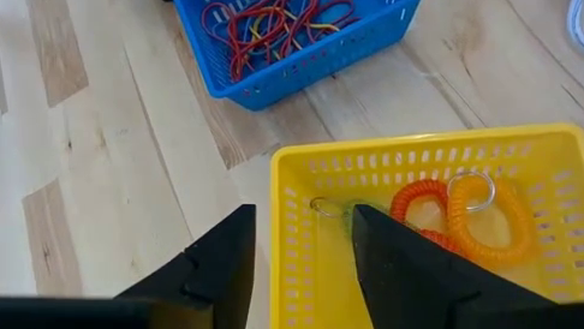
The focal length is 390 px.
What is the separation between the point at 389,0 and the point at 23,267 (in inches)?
13.87

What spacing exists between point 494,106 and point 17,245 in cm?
37.7

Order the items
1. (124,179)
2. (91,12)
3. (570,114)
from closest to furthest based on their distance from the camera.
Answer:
(570,114) → (124,179) → (91,12)

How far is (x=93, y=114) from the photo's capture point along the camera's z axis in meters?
0.334

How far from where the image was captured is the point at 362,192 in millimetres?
252

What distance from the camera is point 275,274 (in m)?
0.198

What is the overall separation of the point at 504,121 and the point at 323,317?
168mm

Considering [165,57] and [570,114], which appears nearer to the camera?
[570,114]

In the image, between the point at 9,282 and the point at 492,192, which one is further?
the point at 9,282

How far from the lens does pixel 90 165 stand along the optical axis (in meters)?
0.317

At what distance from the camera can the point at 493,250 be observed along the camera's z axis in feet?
0.750

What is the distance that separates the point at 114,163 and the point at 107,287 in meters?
0.097

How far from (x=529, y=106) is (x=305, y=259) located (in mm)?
172

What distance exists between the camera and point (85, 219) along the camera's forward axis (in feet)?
0.989

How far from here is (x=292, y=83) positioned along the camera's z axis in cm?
27.4

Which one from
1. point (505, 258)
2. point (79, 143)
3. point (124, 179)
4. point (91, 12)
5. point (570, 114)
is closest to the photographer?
point (505, 258)

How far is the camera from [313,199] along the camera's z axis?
0.831ft

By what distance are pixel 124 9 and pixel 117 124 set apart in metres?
0.127

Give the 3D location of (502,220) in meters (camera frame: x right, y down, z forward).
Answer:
(0.123, 0.033, 0.237)

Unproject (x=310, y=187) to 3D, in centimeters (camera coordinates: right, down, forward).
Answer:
(1.1, 1.5, 24.7)

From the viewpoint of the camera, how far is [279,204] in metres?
0.211

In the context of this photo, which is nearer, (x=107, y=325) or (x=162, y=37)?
(x=107, y=325)

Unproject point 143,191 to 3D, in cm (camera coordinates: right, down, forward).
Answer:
(-11.6, 2.1, 29.8)
